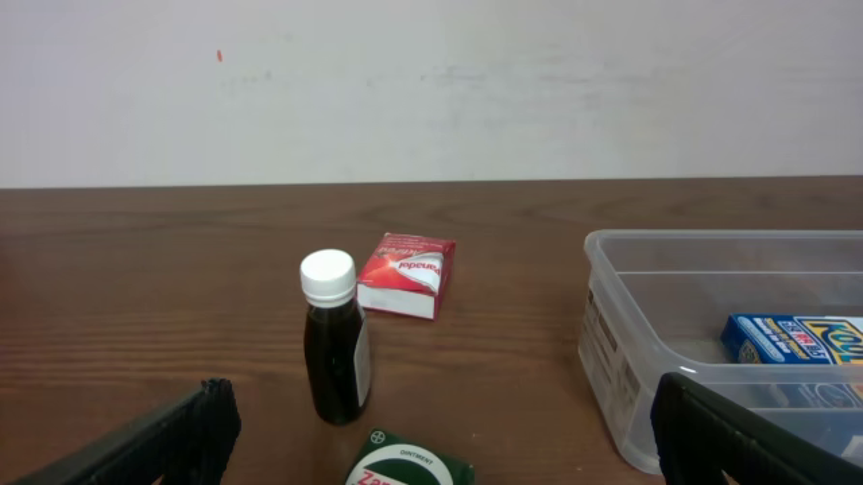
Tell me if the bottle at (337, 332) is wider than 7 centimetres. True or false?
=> false
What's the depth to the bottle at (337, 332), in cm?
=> about 24.9 centimetres
